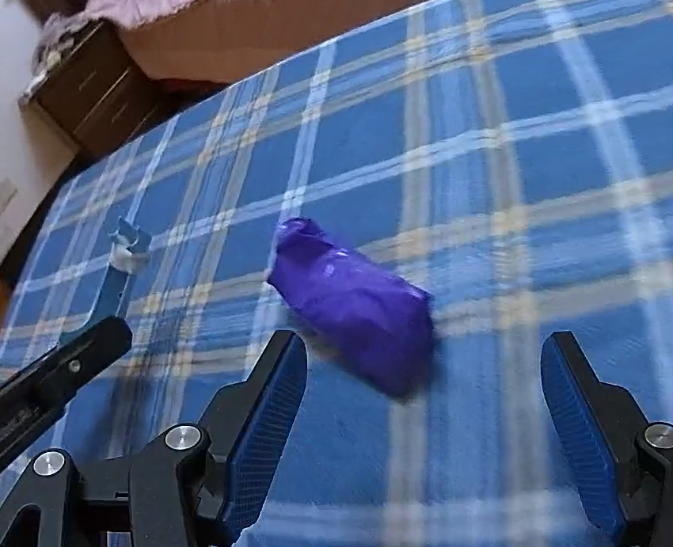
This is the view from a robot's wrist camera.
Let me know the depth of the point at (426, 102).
231mm

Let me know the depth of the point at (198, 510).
73mm

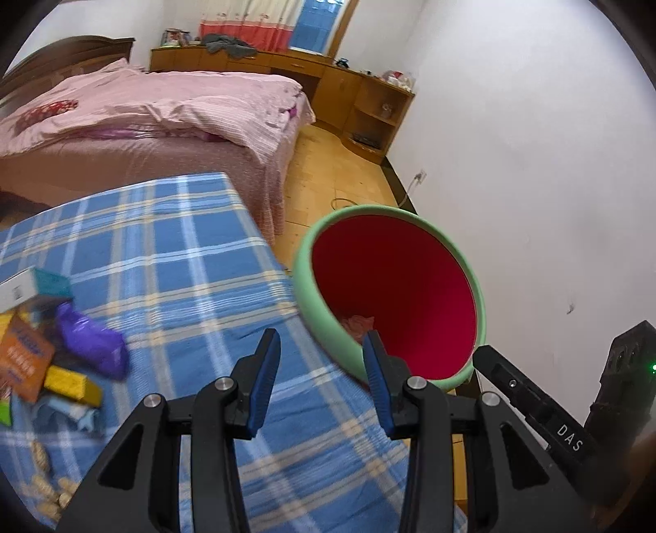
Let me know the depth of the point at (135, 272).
185mm

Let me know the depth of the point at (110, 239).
195mm

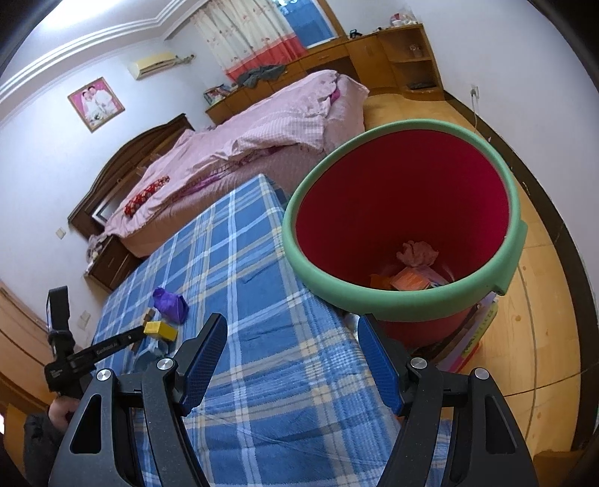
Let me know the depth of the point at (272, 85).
2437mm

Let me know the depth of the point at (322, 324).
165mm

